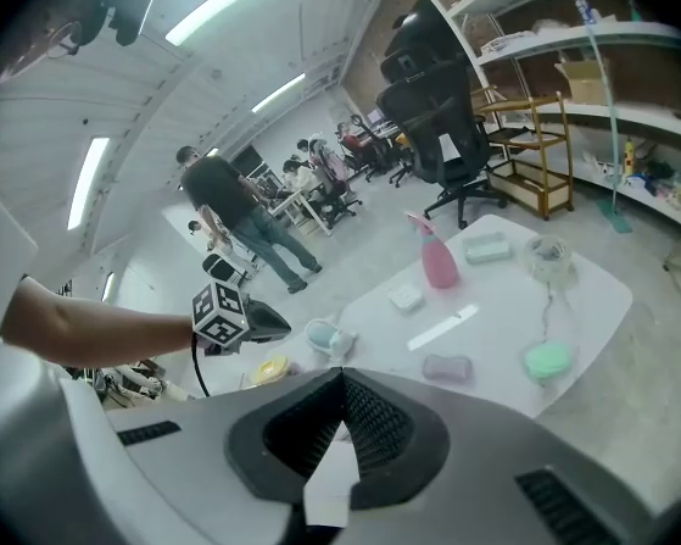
[INFO] nearer item, pixel (x=245, y=232) vs pixel (x=426, y=311): Pixel (x=426, y=311)
[INFO] pixel (x=350, y=288) compared to pixel (x=313, y=207), nearer: Pixel (x=350, y=288)
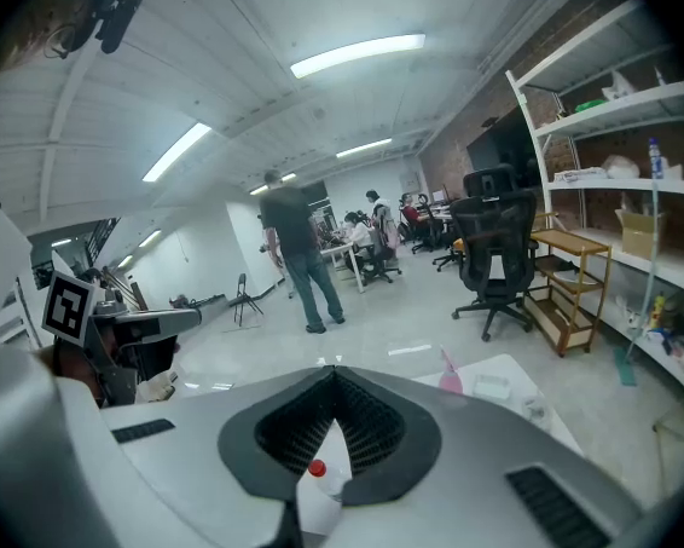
[INFO] nearer item, pixel (x=465, y=261) vs pixel (x=377, y=230): Pixel (x=465, y=261)
[INFO] pixel (x=253, y=225) compared to pixel (x=283, y=160), nearer: Pixel (x=283, y=160)
